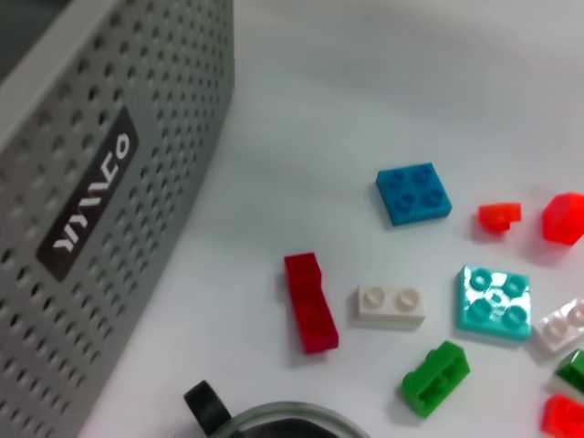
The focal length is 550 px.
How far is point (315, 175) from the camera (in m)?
0.311
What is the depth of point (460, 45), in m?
0.375
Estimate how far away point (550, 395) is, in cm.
25.0
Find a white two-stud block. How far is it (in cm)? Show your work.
Location: (386, 305)
Opposite edges: (358, 302), (424, 307)
Span in the image = sqrt((424 - 358)^2 + (307 - 302)^2) = 66 px
Real span ≈ 3.1 cm
Depth = focal length * real span / span in the image = 550 * 3.1 / 66 = 25.8 cm
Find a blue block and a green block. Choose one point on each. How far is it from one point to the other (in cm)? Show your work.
Blue block: pixel (412, 192), depth ≈ 29.7 cm
Green block: pixel (426, 385), depth ≈ 23.4 cm
Gap in the image plane ≈ 8.5 cm
Depth gap = 29.7 - 23.4 = 6.3 cm
Straight-line distance = sqrt(gap in the image plane^2 + depth gap^2) = sqrt(8.5^2 + 6.3^2) = 10.6 cm
